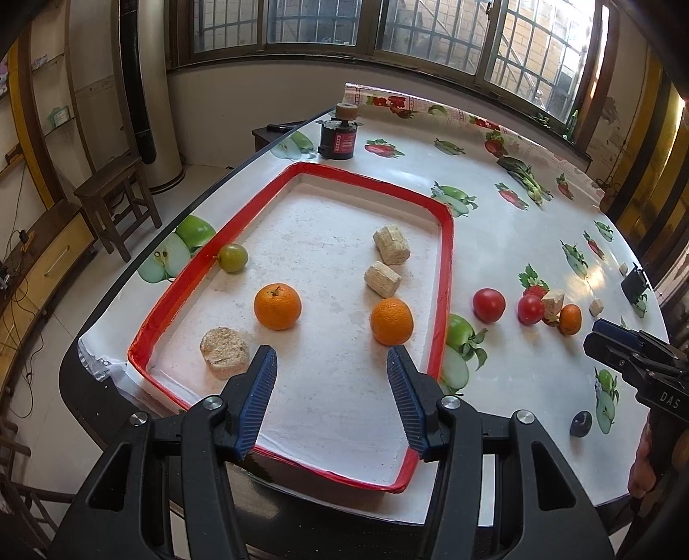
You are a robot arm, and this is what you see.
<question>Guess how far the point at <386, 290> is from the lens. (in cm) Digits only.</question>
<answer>21.7</answer>
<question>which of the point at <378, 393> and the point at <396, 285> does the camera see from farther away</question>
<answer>point at <396, 285></answer>
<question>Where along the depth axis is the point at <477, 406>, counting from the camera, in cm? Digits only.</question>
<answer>17.6</answer>
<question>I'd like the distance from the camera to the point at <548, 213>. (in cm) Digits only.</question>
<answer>40.5</answer>
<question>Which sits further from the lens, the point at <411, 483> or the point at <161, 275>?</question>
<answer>point at <161, 275></answer>
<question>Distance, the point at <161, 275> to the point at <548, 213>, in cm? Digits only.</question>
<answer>66.2</answer>
